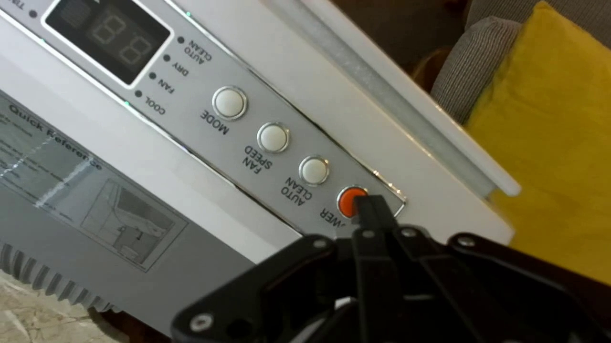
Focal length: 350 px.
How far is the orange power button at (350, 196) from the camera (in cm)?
17.5
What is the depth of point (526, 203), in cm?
47.4
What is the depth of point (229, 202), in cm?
16.9
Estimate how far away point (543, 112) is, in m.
0.441
